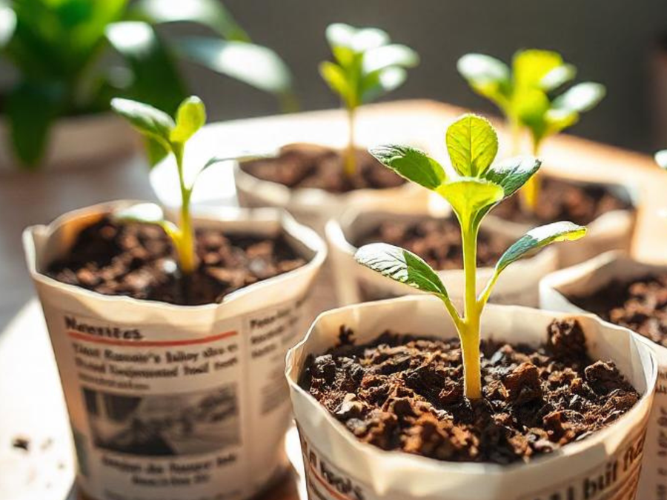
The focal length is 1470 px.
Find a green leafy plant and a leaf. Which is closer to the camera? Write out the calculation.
Green leafy plant: pixel (470, 213), depth ≈ 29.0 cm
Leaf: pixel (239, 61), depth ≈ 57.8 cm
Compare the depths: 29.0 < 57.8
Closer to the camera: green leafy plant
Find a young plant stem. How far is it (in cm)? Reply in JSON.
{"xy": [471, 318], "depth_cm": 29.6}
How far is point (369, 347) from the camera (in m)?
0.322
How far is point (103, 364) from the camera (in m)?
0.329
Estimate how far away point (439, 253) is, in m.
0.411
